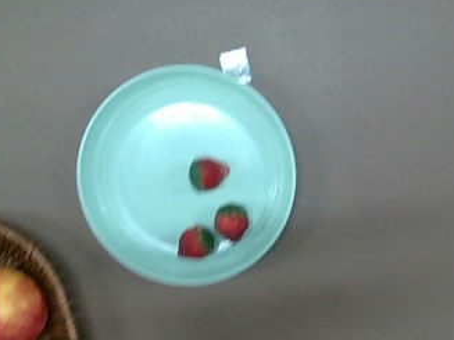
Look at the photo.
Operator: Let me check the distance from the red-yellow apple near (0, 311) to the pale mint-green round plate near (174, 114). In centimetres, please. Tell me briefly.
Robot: Approximately 23.0cm.
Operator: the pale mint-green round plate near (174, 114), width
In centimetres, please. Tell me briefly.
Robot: I'd put it at 19.8cm.
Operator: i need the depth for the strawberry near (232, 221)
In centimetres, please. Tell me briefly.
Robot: 49.2cm or so.
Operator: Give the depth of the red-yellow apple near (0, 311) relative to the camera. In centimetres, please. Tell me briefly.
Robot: Maybe 45.9cm.
